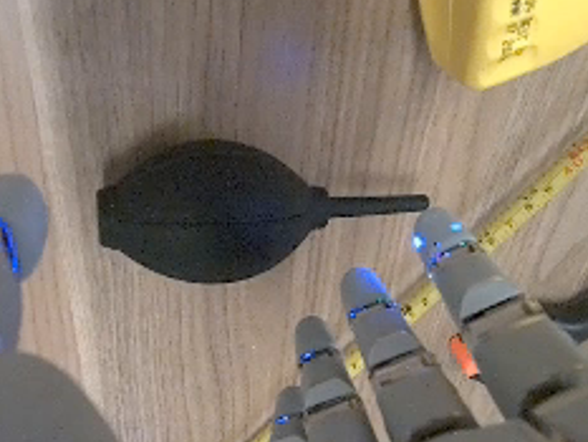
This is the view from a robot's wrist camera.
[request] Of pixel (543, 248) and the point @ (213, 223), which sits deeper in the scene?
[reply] pixel (543, 248)
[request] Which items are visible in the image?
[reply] Black bulb with nozzle, yellow measuring tape, part of a yellow object, grey robotic fingers
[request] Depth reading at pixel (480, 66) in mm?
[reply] around 201mm
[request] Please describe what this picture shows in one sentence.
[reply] A black bulb-shaped object with a narrow nozzle lies on a wood-grain surface beside grey robotic fingers with blue lights, with a yellow measuring tape and part of a yellow object also in view.
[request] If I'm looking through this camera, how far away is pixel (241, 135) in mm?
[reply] around 243mm
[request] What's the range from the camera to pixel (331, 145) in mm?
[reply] around 258mm
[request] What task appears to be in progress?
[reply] Possibly reaching for the black bulb
